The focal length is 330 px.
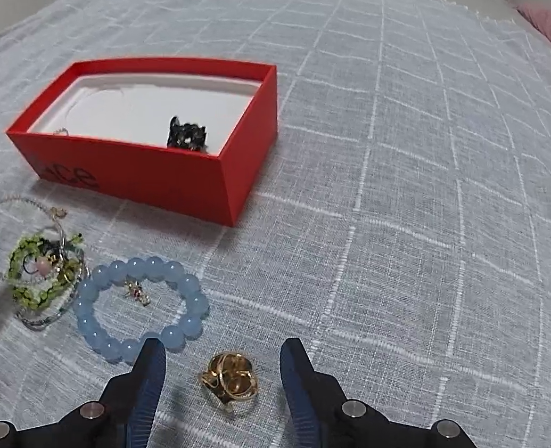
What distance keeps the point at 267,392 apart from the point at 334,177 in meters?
0.143

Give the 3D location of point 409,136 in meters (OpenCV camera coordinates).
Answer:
(0.111, -0.073, 0.247)

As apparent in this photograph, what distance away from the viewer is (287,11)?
1.362ft

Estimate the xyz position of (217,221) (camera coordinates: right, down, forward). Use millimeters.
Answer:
(-35, -2, 195)

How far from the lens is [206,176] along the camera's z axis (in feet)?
0.535

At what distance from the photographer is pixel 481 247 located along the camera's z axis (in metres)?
0.188

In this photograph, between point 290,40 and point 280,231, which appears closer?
point 280,231

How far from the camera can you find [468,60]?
14.34 inches

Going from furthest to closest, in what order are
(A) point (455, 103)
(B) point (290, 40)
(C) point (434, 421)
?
(B) point (290, 40)
(A) point (455, 103)
(C) point (434, 421)

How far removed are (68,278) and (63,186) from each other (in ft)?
0.291

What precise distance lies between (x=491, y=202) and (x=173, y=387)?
0.250 metres

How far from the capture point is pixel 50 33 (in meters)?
0.461

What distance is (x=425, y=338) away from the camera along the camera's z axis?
0.513ft

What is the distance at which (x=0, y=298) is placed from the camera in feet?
0.524

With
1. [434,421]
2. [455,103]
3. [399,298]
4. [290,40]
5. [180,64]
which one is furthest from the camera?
[290,40]

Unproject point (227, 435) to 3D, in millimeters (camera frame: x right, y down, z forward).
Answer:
(-20, 97, 127)

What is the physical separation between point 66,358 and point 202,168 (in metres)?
0.129

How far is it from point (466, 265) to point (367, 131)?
12.7 centimetres

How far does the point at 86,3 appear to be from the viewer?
57.0 cm

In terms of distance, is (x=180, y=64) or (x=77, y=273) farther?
(x=180, y=64)

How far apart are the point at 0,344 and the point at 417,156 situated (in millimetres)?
323

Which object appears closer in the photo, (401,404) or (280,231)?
(401,404)

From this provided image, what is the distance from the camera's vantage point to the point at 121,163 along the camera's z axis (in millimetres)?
174
